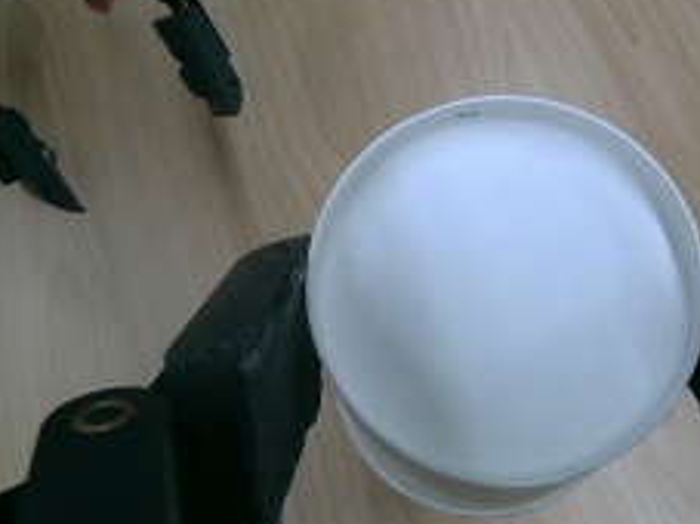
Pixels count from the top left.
Estimate depth: the white paper cup.
[A] 8.6 centimetres
[B] 5.6 centimetres
[C] 3.7 centimetres
[D] 13.2 centimetres
-> A
Let me know whether the white paper cup exceeds 7 centimetres in width.
[A] No
[B] Yes
-> A
